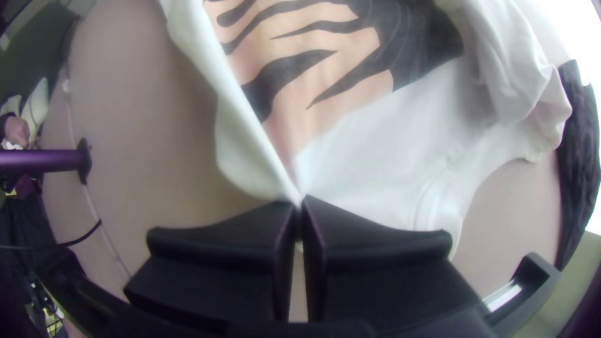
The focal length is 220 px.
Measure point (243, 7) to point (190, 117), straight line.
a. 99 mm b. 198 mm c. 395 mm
a
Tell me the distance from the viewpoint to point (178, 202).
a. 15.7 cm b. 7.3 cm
a
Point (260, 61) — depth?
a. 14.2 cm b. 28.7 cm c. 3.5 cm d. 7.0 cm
a
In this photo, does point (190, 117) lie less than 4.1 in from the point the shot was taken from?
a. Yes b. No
b
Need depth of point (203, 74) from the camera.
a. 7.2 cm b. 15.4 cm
b
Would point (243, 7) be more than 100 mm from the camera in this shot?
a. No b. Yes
b
